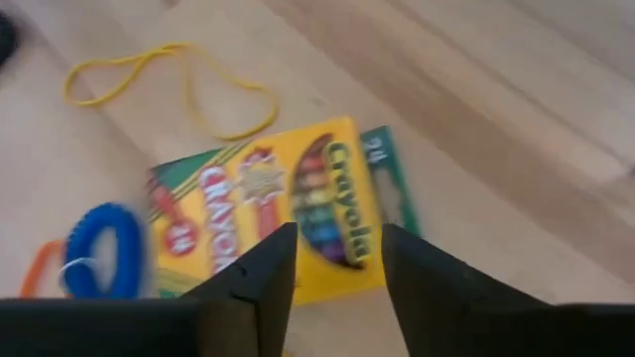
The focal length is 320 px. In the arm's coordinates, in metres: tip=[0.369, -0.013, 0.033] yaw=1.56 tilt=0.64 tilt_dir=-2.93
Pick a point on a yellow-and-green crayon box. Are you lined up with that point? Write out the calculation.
Yellow-and-green crayon box: pixel (283, 178)
Going straight down, the gripper lands at: (348, 238)
Offset right in the image: about -0.026 m
Offset up in the image: about 0.025 m
Image right, in the arm's axes = (cos(yaw), sin(yaw)) = (cos(1.56), sin(1.56)) = (0.011, 1.000)
Image up, in the arm's axes = (-sin(yaw), cos(yaw)) = (-1.000, 0.011)
Move = offset right * image right + offset up * image up = -0.026 * (0.011, 1.000) + 0.025 * (-1.000, 0.011) = (-0.025, -0.026) m
Goal = tip + move = (0.369, -0.013) + (-0.025, -0.026) = (0.344, -0.039) m
Length of the move = sqrt((-0.025)^2 + (-0.026)^2) = 0.036 m
Lined up (within 0.02 m)? 0.036 >= 0.02, so no
